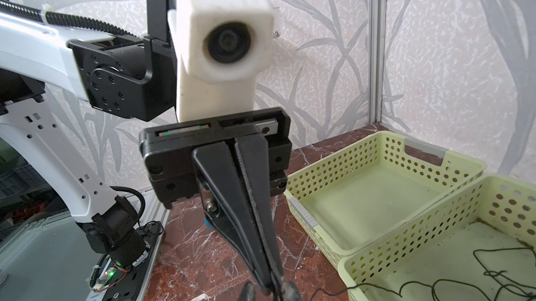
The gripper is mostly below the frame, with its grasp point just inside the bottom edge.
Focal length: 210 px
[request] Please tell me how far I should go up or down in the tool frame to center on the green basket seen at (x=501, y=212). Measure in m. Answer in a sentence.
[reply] The up/down move of the end effector in its own frame that lines it up with the green basket seen at (x=501, y=212) is 0.109 meters down.
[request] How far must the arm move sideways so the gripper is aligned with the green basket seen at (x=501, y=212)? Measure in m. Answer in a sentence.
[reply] The left/right displacement of the green basket seen at (x=501, y=212) relative to the tool tip is 0.357 meters right.
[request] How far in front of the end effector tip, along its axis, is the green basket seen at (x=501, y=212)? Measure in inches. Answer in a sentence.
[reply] The forward distance from the fingertips along the gripper's axis to the green basket seen at (x=501, y=212) is 7.9 inches.
